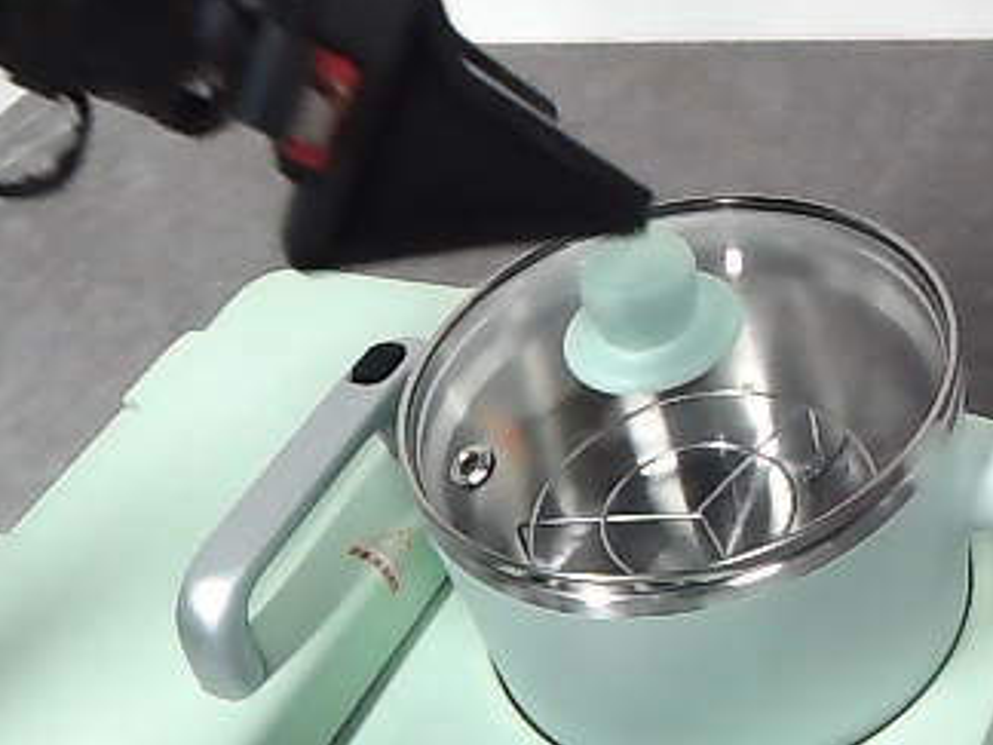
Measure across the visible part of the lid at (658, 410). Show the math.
Physical size ≈ 15.1 cm
Edge pixels: (418, 487), (950, 318)
Size in the image = √((950 − 418)² + (487 − 318)²) = 558 px
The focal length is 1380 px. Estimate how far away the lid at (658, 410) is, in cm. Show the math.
Depth = focal length × physical size ÷ size in the image = 1380 × 15.1 ÷ 558 = 37.3 cm
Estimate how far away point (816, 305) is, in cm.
40.5
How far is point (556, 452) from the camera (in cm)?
39.8
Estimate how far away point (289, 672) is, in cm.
43.6
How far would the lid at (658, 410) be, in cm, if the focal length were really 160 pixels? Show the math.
Depth = focal length × physical size ÷ size in the image = 160 × 15.1 ÷ 558 = 4.3 cm
